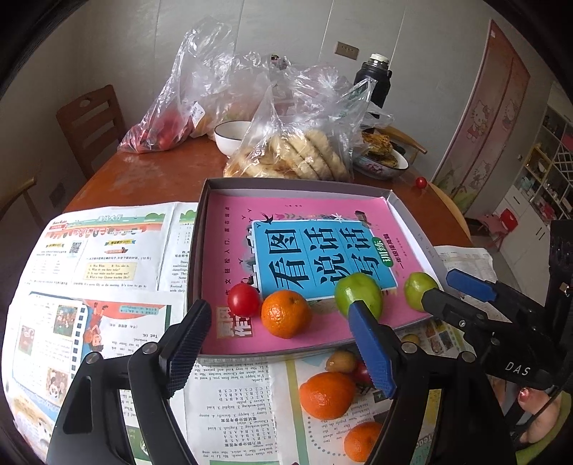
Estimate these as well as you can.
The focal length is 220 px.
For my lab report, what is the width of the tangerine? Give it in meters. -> About 0.040 m
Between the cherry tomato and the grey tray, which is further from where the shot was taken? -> The grey tray
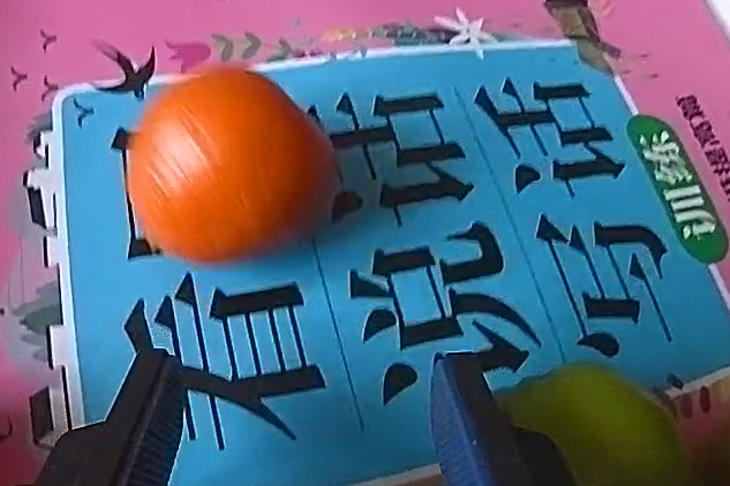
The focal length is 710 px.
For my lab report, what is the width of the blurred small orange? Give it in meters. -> About 0.042 m
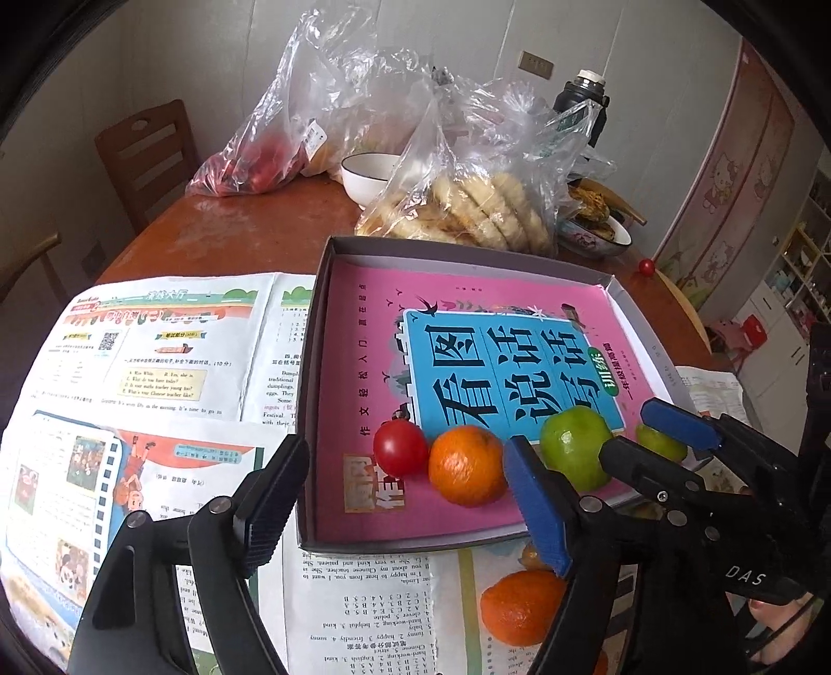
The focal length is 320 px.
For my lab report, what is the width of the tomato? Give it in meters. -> About 0.027 m
